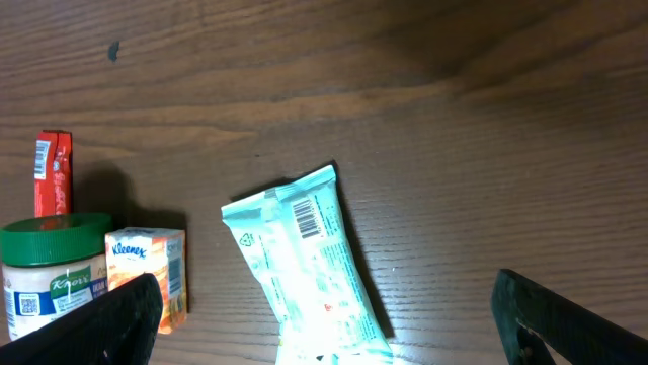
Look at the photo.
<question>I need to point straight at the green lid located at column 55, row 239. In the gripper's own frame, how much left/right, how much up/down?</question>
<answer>Left 18.3cm; down 5.8cm</answer>
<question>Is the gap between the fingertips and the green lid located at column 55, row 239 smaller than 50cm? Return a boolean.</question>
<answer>True</answer>
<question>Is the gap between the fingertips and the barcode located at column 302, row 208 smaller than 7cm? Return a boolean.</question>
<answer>False</answer>
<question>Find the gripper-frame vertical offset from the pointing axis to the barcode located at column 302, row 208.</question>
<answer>Down 3.4cm</answer>
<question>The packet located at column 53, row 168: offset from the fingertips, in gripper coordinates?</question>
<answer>Left 22.5cm; down 3.2cm; forward 17.8cm</answer>
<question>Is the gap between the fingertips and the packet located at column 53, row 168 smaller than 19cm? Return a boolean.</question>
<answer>False</answer>
